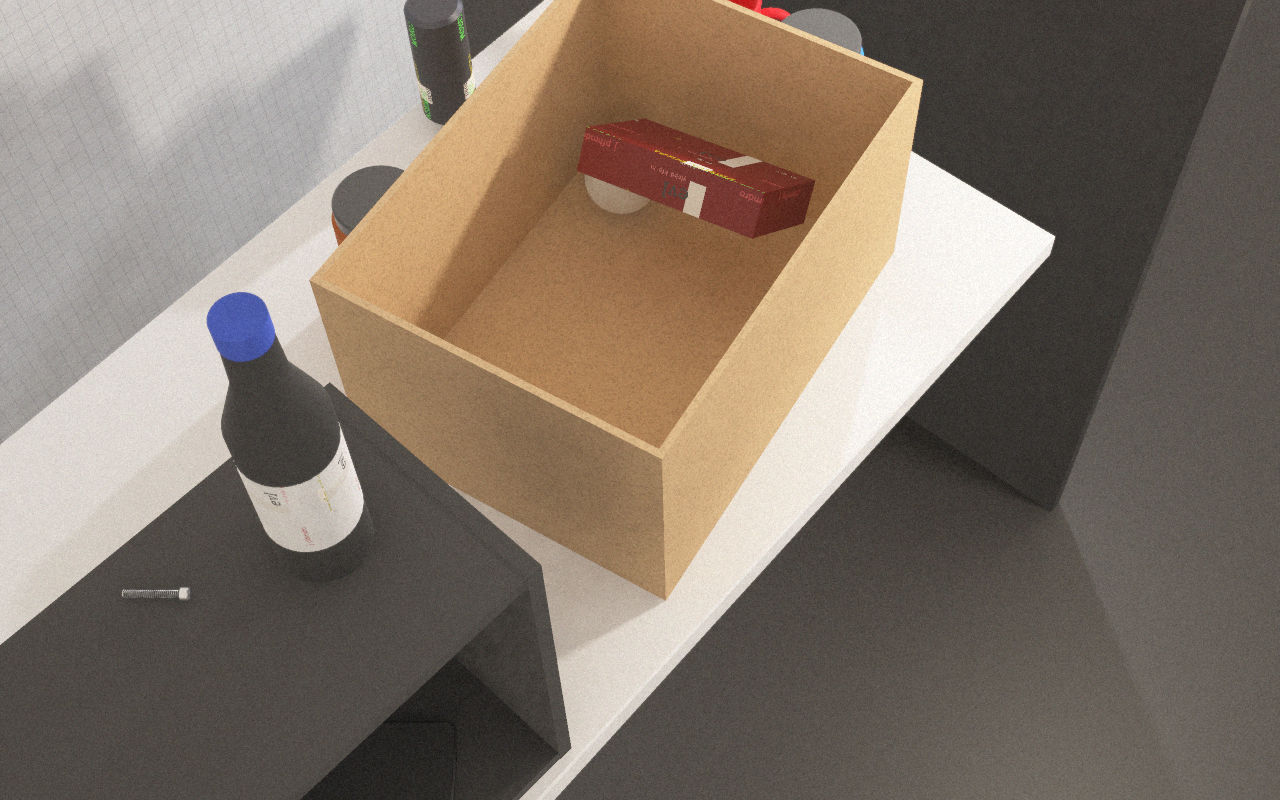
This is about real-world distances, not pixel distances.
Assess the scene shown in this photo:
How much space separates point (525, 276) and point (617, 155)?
169 millimetres

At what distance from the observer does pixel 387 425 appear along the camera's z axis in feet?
4.417

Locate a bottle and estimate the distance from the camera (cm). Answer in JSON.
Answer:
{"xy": [288, 447], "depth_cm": 86.8}

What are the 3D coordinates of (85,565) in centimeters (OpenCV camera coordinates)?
(-44.7, 13.3, 134.0)

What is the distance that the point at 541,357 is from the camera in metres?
1.434

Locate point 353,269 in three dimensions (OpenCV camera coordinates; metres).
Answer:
(-0.216, -0.098, 1.252)

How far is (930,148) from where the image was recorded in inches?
77.83

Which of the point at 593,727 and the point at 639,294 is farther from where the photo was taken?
the point at 639,294

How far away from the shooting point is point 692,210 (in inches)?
52.81

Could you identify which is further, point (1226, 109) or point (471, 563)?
point (1226, 109)

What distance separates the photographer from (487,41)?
9.380 ft

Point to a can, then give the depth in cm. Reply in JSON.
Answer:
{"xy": [440, 55], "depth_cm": 150.1}

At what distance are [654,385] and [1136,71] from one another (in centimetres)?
63.5

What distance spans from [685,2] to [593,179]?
184 millimetres

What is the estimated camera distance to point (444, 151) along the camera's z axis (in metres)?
1.297

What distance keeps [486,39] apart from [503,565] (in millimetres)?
2011

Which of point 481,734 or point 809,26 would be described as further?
point 809,26

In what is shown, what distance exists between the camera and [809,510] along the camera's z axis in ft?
4.471

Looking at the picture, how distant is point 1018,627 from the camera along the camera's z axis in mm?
2247
